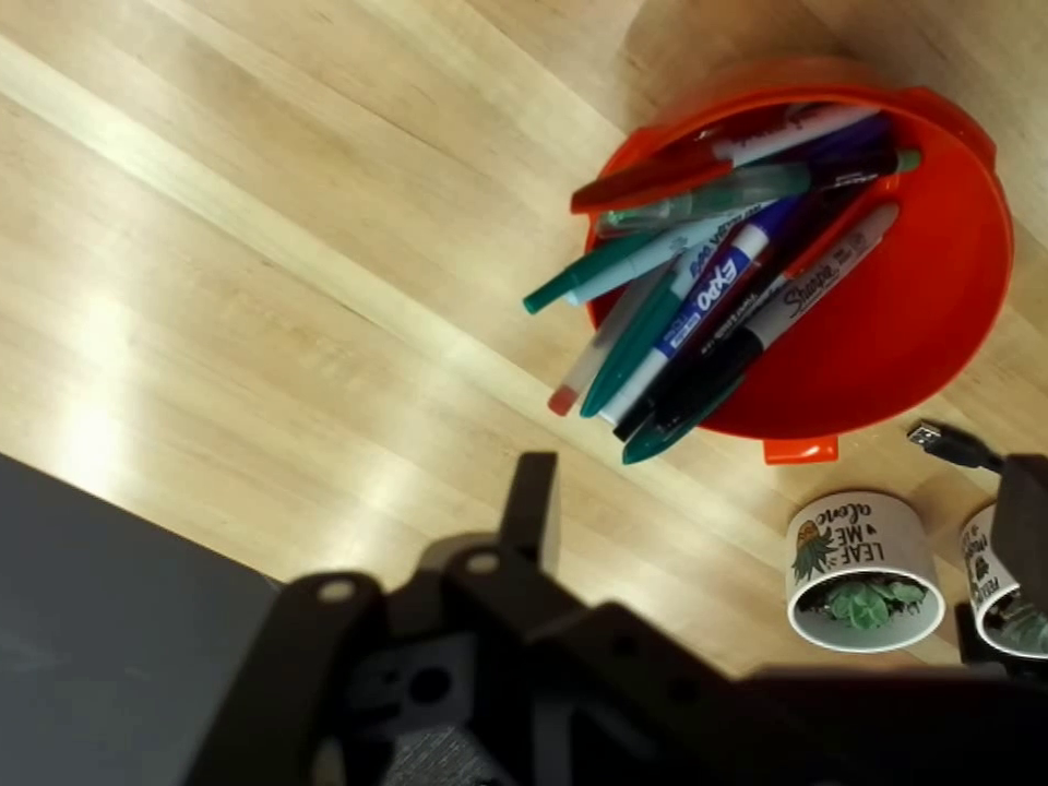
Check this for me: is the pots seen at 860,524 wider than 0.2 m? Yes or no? No
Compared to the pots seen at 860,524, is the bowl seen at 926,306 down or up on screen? Up
